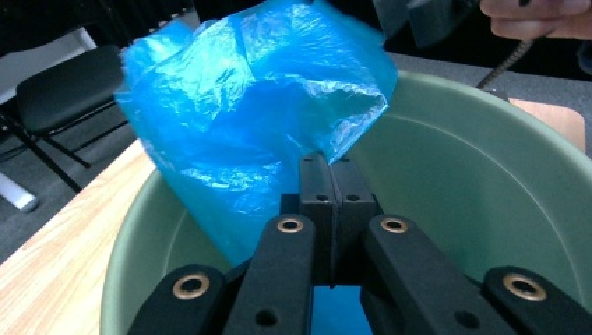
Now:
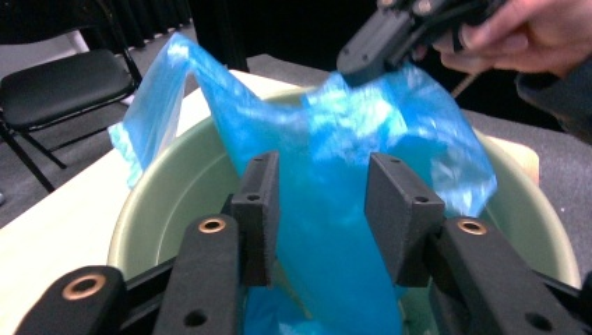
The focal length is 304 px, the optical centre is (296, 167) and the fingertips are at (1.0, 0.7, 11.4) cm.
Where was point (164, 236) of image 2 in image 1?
[172, 246]
